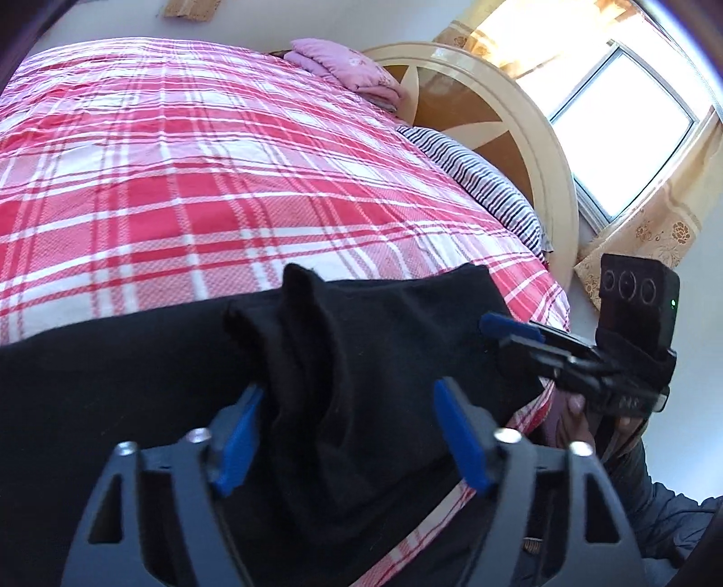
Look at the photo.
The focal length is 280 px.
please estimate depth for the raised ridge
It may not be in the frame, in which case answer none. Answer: 11.2 cm, roughly.
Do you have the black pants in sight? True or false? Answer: True.
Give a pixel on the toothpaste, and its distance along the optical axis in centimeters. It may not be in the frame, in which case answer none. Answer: none
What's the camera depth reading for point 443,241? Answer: 29.7 cm, roughly.
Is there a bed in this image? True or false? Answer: True.
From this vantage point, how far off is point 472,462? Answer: That's 6.7 cm.
